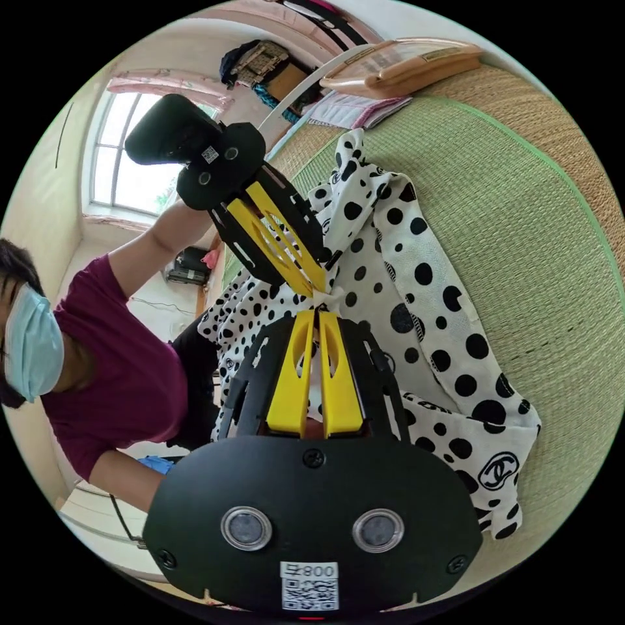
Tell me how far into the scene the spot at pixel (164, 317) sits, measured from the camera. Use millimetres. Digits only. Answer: 2492
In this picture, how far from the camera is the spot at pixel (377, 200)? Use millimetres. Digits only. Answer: 166
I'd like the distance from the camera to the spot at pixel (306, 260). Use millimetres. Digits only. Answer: 137
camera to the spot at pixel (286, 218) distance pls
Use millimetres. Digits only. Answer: 122
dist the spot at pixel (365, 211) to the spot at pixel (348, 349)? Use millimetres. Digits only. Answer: 157
